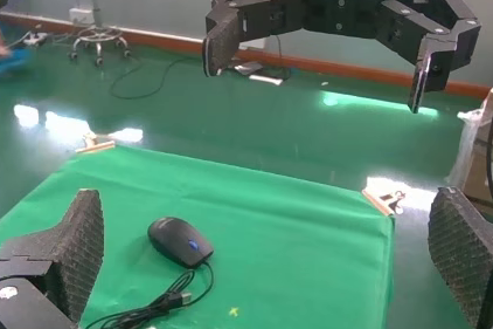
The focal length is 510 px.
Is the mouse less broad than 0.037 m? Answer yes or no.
no
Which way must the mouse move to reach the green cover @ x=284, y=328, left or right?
right
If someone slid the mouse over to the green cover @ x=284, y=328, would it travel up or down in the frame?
down
